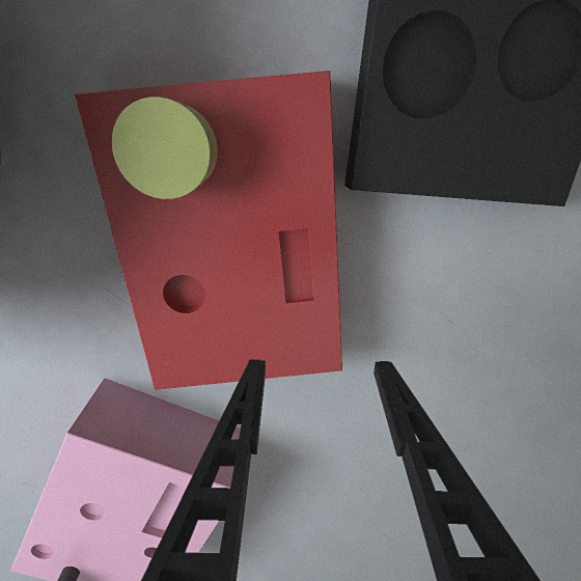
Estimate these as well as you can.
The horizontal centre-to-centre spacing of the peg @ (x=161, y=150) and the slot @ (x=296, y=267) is 7.4 cm.
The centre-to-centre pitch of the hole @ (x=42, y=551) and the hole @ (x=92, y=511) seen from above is 4.7 cm.
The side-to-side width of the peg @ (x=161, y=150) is 3.5 cm.
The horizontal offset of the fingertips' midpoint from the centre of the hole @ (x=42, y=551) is 21.7 cm.
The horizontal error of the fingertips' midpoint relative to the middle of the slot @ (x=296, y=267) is 2.0 cm.
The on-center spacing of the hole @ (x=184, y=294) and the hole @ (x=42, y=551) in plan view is 18.4 cm.
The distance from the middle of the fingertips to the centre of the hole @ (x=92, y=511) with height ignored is 17.0 cm.
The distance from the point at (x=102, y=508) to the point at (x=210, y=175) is 19.8 cm.
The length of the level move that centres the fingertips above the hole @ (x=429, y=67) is 11.8 cm.
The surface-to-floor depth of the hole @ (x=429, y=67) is 0.6 cm.
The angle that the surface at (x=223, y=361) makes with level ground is 0 degrees.
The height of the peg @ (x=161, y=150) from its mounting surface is 2.3 cm.
